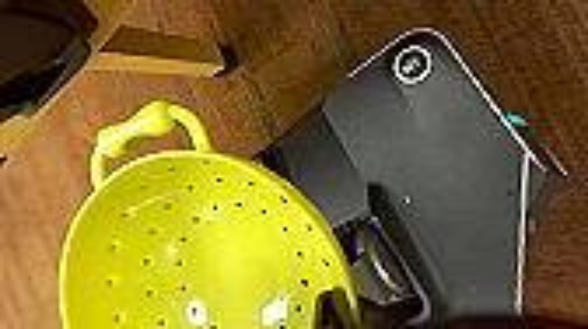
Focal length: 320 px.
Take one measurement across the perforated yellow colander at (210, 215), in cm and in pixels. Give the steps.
Physical size: about 11.6 cm
Opposite edges: (78, 215), (320, 215)
Apparent size = 320 - 78 = 242 px
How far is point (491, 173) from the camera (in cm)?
44.5
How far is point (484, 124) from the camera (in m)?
0.443
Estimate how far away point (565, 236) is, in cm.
66.4
